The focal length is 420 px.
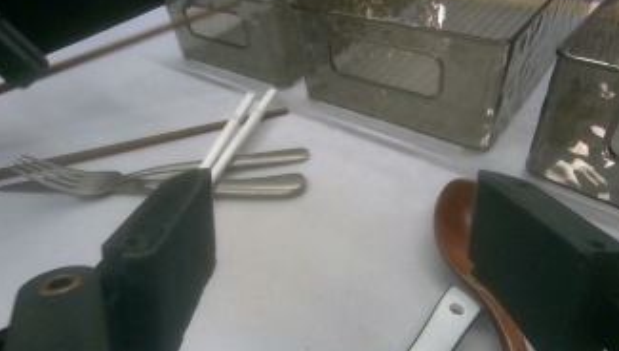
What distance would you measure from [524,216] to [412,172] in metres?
0.180

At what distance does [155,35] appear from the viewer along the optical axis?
48.5cm

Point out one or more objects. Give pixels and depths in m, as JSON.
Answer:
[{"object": "wooden spoon", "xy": [458, 226], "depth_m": 0.210}]

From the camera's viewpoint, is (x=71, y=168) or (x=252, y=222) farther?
(x=71, y=168)

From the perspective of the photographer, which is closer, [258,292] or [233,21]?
[258,292]

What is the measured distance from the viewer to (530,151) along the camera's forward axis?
0.240 metres

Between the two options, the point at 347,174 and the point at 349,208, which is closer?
the point at 349,208

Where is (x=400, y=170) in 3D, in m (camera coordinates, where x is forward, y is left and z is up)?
(0.265, -0.058, 0.003)

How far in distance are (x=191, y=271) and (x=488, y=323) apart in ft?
0.498

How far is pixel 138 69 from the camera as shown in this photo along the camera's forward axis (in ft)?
1.383

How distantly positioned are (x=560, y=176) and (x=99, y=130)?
0.336 m

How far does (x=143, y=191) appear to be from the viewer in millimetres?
275

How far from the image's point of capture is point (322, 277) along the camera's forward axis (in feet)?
0.696

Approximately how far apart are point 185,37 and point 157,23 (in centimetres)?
14.2

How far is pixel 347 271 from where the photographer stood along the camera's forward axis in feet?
0.699

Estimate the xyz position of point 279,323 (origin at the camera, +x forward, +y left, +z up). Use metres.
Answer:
(0.196, 0.014, -0.069)

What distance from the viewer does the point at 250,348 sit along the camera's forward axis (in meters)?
0.188

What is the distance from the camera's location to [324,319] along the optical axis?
0.195 m
